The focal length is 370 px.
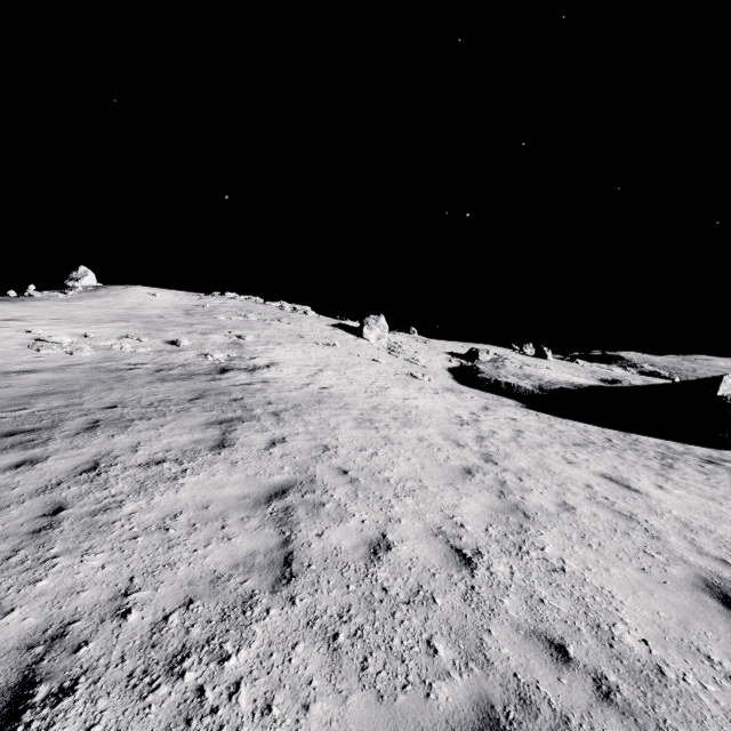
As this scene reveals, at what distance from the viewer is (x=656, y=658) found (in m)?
3.27

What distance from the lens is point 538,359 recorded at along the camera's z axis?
68.9 metres

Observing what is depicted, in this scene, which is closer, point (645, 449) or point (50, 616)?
point (50, 616)

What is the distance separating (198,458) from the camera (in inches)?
264

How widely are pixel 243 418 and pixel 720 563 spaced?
31.0 feet

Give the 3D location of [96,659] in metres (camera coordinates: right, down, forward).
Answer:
(-2.05, 2.24, 2.79)

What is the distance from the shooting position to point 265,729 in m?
2.42

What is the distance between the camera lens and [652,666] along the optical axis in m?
3.17

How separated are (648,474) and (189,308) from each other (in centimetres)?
4056

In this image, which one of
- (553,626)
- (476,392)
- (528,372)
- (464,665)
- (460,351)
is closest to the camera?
(464,665)

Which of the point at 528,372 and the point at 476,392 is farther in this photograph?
the point at 528,372

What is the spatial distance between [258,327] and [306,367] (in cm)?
1400

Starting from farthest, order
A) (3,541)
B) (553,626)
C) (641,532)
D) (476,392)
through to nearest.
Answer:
(476,392)
(641,532)
(3,541)
(553,626)

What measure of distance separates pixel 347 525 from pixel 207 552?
176cm

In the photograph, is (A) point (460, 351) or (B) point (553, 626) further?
(A) point (460, 351)

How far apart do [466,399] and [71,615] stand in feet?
72.1

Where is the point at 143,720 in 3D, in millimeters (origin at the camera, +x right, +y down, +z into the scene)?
(-1465, 2339, 2410)

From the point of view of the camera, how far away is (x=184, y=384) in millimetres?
13562

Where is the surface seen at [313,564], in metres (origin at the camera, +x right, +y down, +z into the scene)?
(-0.58, 2.24, 4.11)

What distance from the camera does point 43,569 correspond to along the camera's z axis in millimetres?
3637

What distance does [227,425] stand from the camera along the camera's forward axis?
885 cm

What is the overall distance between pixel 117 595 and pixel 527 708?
3597mm

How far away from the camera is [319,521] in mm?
5012
